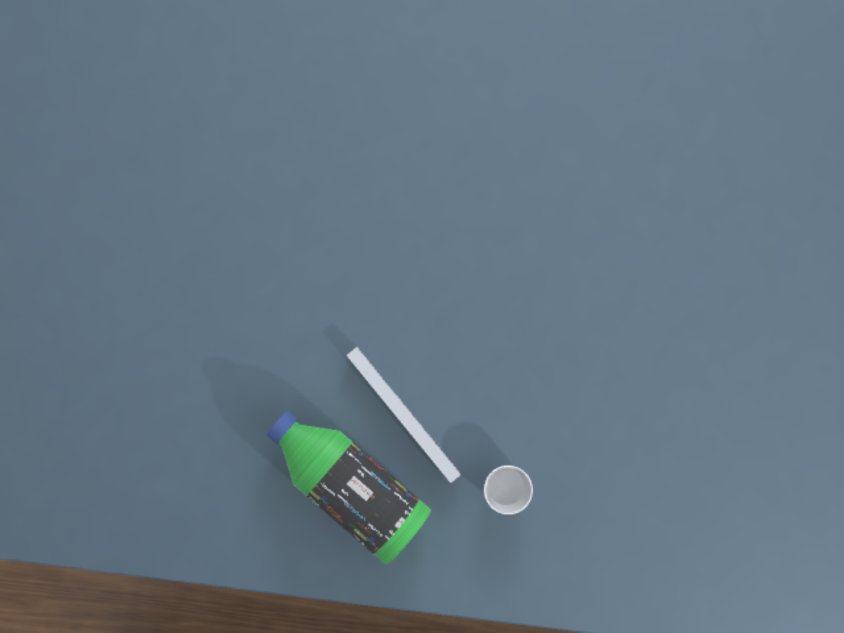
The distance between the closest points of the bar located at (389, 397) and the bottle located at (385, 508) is 3 cm.
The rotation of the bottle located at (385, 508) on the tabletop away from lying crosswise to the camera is 41°.
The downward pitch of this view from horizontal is 88°.
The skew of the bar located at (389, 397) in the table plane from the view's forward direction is 37°.
